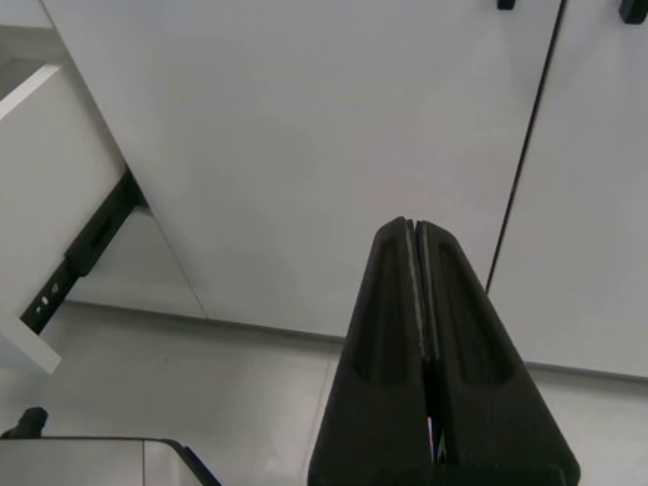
Report the depth value at the cabinet doors @ (351,118). Answer in cm. Just the number. 39.6
Between the spot at pixel (237,18) and the spot at pixel (136,75), which is at greater depth? spot at pixel (136,75)
Not the pixel distance, the real one: how far is the cabinet doors @ (351,118) from the spot at pixel (280,111) in cm? Just the number. 5.9
What's farther from the viewpoint: the spot at pixel (332,217) or the spot at pixel (280,111)? spot at pixel (332,217)
Less than 38 cm between the lens and the spot at pixel (111,195)? Nope
I want to know how far the spot at pixel (12,365) is from the camera. Answer in cm. Just the number. 43.8
Based on this photo, what's the distance between the spot at pixel (237,18) and the spot at pixel (111,195) in cm? Just the number. 24.4
Give me the depth of the spot at pixel (189,50). Answer in cm. Just the number. 38.3
